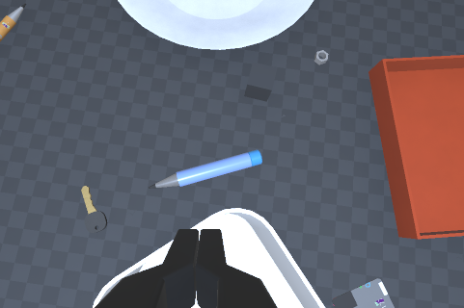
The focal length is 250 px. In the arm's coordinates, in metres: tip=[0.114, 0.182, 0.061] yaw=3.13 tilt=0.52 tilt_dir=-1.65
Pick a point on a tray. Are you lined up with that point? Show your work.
Tray: pixel (424, 141)
Going straight down, the gripper lands at: (207, 230)
Error right in the picture ≈ 0.233 m
Error up in the picture ≈ 0.094 m
Picture right, in the arm's axes = (cos(yaw), sin(yaw)) = (cos(3.13), sin(3.13)) = (-1.000, 0.012)
Picture up, in the arm's axes = (-sin(yaw), cos(yaw)) = (-0.012, -1.000)
Move = error right × picture right + error up × picture up = 0.233 × (-1.000, 0.012) + 0.094 × (-0.012, -1.000) = (-0.234, -0.091) m
Target = tip + move = (0.114, 0.182) + (-0.234, -0.091) = (-0.120, 0.091) m
Distance to move = √((-0.234)² + (-0.091)²) = 0.251 m
Lined up (within 0.02 m)? 0.251 ≥ 0.02, so no
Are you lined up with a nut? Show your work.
Nut: pixel (322, 55)
Going straight down, the gripper lands at: (207, 230)
Error right in the picture ≈ 0.130 m
Error up in the picture ≈ 0.197 m
Picture right, in the arm's axes = (cos(yaw), sin(yaw)) = (cos(3.13), sin(3.13)) = (-1.000, 0.012)
Picture up, in the arm's axes = (-sin(yaw), cos(yaw)) = (-0.012, -1.000)
Move = error right × picture right + error up × picture up = 0.130 × (-1.000, 0.012) + 0.197 × (-0.012, -1.000) = (-0.132, -0.195) m
Target = tip + move = (0.114, 0.182) + (-0.132, -0.195) = (-0.018, -0.013) m
Distance to move = √((-0.132)² + (-0.195)²) = 0.235 m
Lined up (within 0.02 m)? 0.235 ≥ 0.02, so no
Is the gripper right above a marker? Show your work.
Marker: pixel (211, 169)
Going straight down, the gripper lands at: (207, 230)
Error right in the picture ≈ 0.003 m
Error up in the picture ≈ 0.059 m
Picture right, in the arm's axes = (cos(yaw), sin(yaw)) = (cos(3.13), sin(3.13)) = (-1.000, 0.012)
Picture up, in the arm's axes = (-sin(yaw), cos(yaw)) = (-0.012, -1.000)
Move = error right × picture right + error up × picture up = 0.003 × (-1.000, 0.012) + 0.059 × (-0.012, -1.000) = (-0.004, -0.059) m
Target = tip + move = (0.114, 0.182) + (-0.004, -0.059) = (0.110, 0.123) m
Distance to move = √((-0.004)² + (-0.059)²) = 0.059 m
Lined up (within 0.02 m)? 0.059 ≥ 0.02, so no
